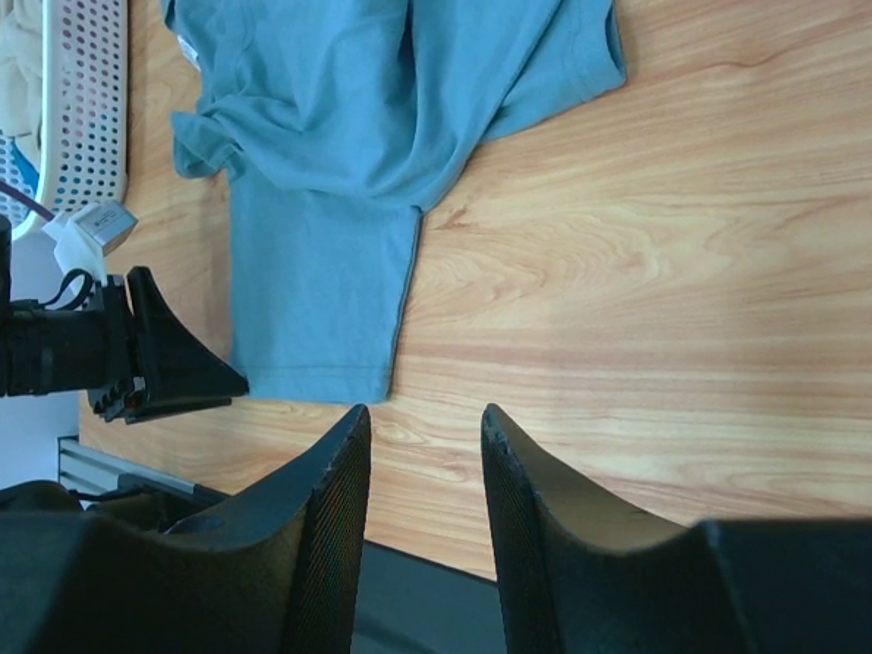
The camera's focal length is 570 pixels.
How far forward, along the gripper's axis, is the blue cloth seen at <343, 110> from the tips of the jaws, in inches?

10.3 in.

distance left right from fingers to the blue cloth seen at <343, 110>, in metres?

Left by 0.053 m.

